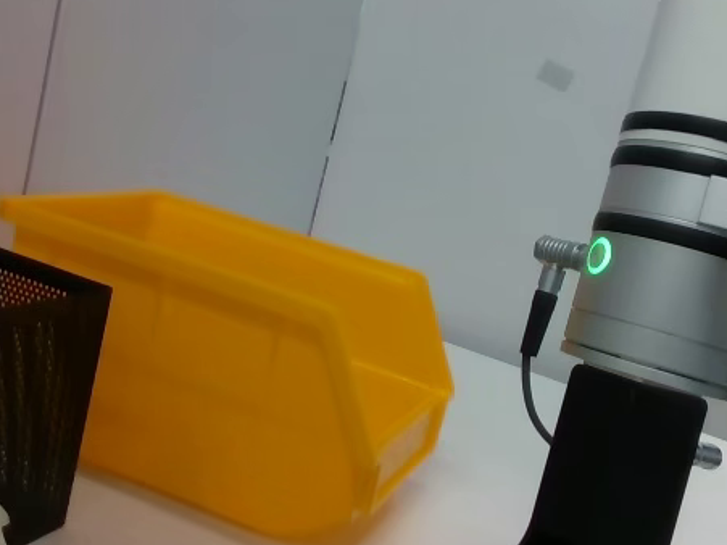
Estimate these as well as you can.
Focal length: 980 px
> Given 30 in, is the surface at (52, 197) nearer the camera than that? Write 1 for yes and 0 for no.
1
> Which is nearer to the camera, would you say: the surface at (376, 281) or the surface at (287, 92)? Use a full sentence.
Of the surface at (376, 281) and the surface at (287, 92), the camera is closer to the surface at (376, 281).
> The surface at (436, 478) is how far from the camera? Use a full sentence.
The estimated depth of the surface at (436, 478) from the camera is 23.4 in.
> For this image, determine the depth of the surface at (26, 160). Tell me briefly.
The surface at (26, 160) is at a depth of 23.5 in.
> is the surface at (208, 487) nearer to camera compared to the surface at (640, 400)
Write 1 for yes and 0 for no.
0
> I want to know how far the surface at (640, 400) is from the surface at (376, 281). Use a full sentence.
Going straight from the surface at (640, 400) to the surface at (376, 281) covers 10.0 in.
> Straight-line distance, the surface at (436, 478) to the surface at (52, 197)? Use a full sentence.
A straight line from the surface at (436, 478) to the surface at (52, 197) would be 10.7 in long.
